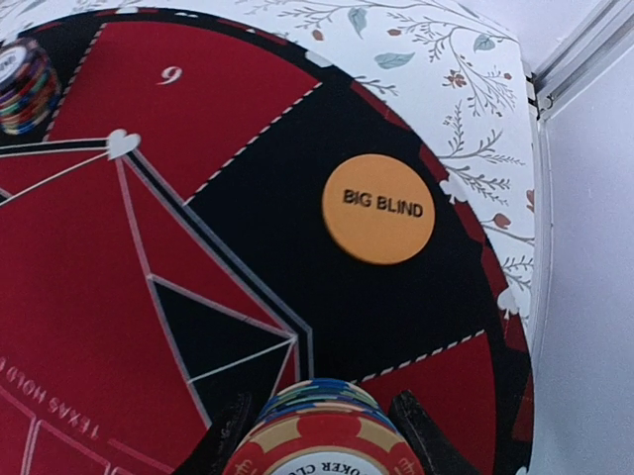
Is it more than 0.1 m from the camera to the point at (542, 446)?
Yep.
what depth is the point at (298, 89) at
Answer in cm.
About 15.1 cm.
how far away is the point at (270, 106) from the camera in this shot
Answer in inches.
About 5.7 in.
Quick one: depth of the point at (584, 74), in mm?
About 195 mm.
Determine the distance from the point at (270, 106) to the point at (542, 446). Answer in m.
About 0.256 m.
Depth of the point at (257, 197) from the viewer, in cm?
About 13.1 cm.
